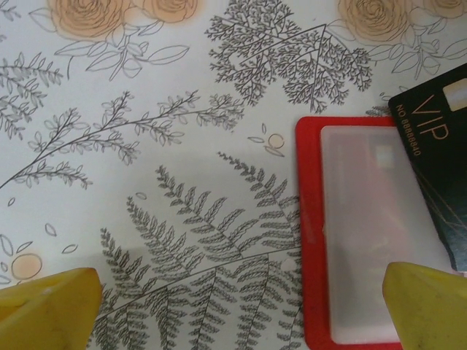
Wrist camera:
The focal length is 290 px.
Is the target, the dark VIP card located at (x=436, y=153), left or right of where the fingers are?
right

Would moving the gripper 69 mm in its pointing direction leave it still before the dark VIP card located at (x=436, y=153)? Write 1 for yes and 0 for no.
0

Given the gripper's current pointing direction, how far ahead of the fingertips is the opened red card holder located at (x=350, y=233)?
38 mm

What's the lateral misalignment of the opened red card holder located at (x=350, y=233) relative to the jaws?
52 mm right

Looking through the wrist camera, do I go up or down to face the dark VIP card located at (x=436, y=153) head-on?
up

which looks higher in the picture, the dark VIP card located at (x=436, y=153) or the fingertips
the dark VIP card located at (x=436, y=153)

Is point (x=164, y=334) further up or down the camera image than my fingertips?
down

